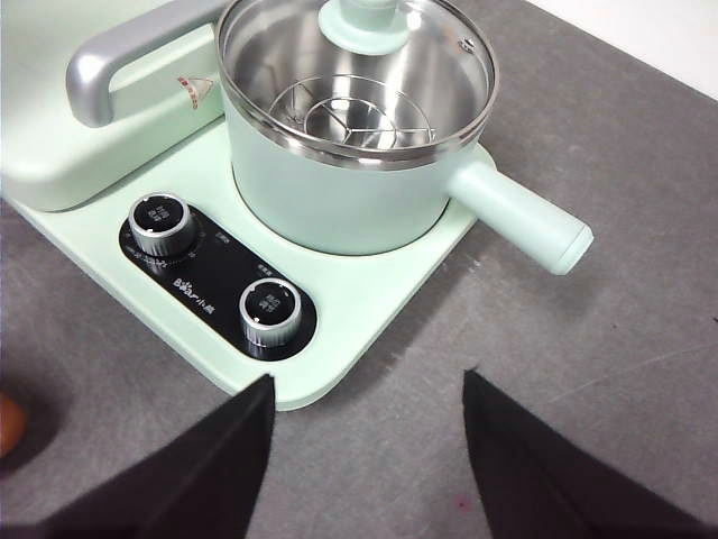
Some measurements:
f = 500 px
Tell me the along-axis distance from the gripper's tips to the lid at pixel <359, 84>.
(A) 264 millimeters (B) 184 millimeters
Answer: A
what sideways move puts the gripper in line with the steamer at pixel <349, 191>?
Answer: 10 millimeters left
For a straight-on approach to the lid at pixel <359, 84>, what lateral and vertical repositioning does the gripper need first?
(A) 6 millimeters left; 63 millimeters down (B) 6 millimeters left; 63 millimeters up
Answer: B
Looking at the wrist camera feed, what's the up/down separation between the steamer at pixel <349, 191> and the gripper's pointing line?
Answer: 14 millimeters up
